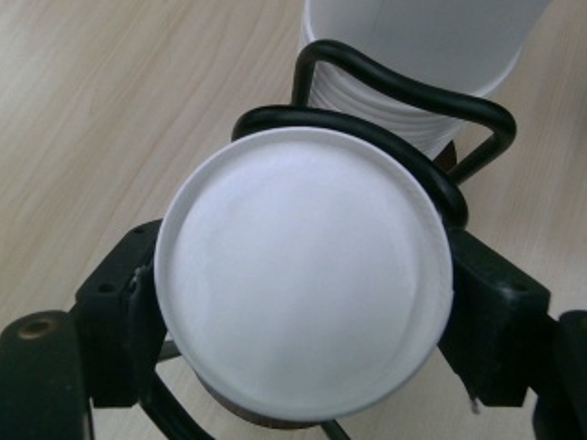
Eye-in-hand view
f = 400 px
lens-to-top cup near (305, 275) distance: 7 cm
distance camera to the spot at pixel (457, 41): 11 cm
point-to-point distance the top cup near (305, 275)–the spot at pixel (457, 41): 8 cm
depth reading for the spot at pixel (487, 19): 10 cm
the spot at pixel (180, 35) or the spot at pixel (180, 237) farther away: the spot at pixel (180, 35)
camera depth of the spot at pixel (367, 233): 8 cm
the spot at pixel (367, 233) to the spot at pixel (6, 184) dist: 25 cm
